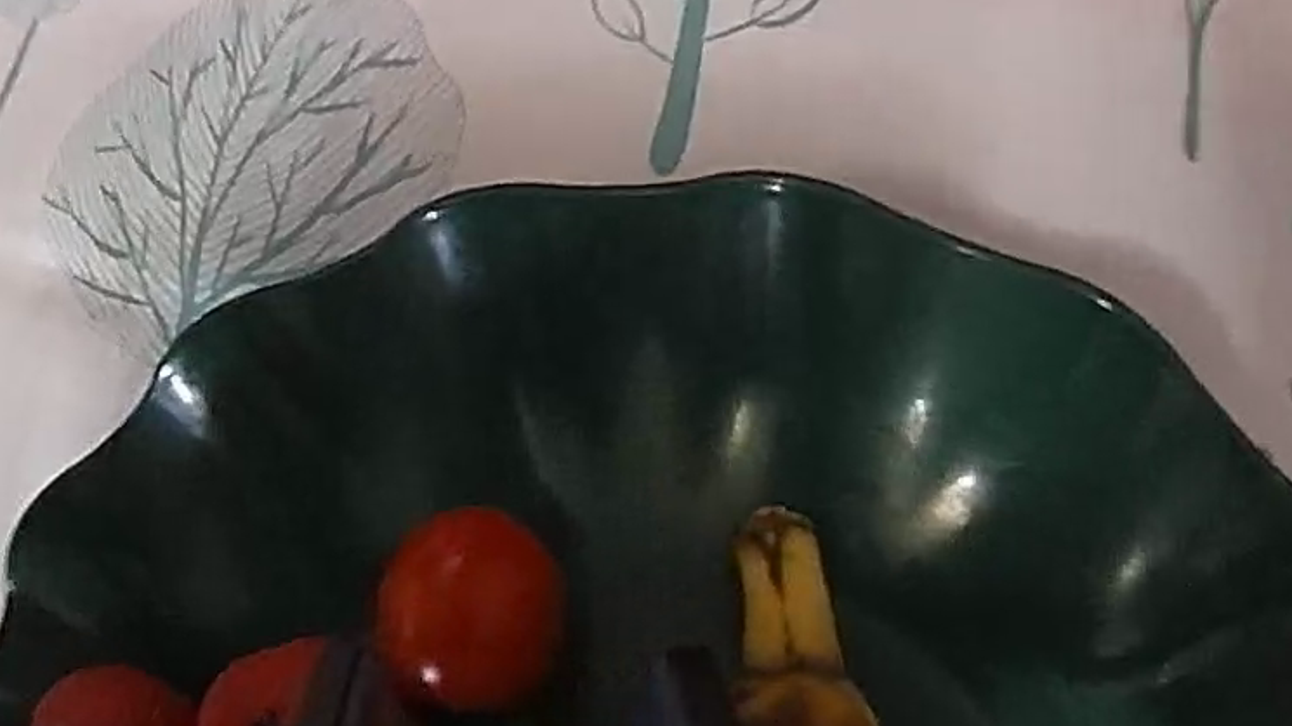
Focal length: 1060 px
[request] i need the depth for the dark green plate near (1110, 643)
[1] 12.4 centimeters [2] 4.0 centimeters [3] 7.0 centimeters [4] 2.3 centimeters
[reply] 1
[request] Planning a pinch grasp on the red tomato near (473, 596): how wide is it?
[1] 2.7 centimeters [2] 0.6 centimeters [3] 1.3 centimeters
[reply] 1
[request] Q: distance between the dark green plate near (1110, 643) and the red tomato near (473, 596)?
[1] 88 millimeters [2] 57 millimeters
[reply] 1
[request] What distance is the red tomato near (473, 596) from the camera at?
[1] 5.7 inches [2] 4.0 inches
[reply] 1
